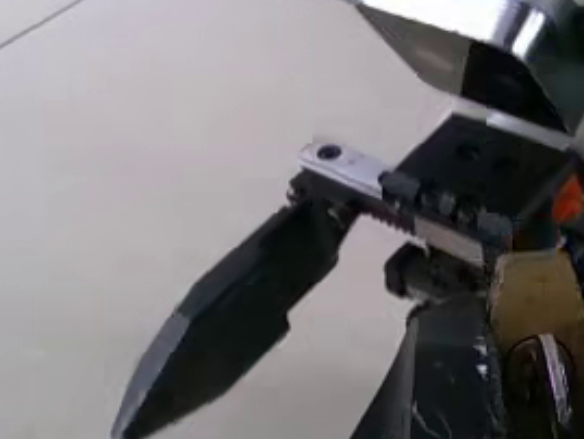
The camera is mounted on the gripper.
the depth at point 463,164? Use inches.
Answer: 7.6
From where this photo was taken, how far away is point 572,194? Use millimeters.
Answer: 199
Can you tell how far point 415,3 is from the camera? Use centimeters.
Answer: 16.9
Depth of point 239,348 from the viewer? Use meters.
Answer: 0.201
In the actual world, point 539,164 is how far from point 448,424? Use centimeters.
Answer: 12.9
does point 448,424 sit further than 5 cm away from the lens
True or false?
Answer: True.
